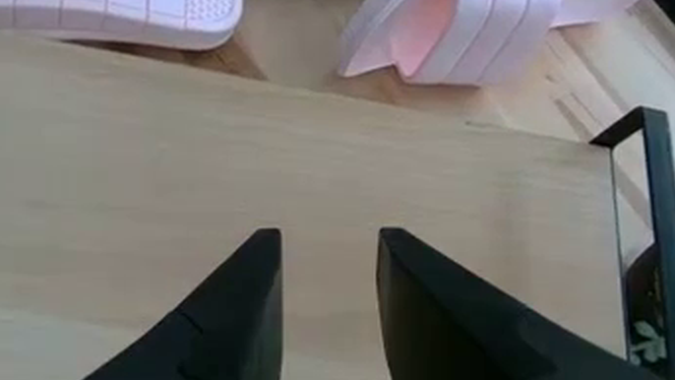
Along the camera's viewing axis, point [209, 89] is 10.1 in out.
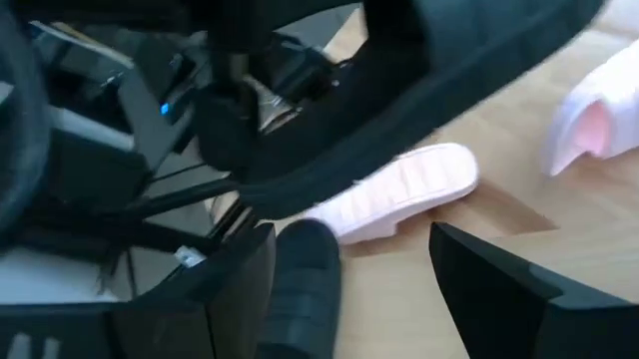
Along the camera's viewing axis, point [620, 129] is 11.8 in out.
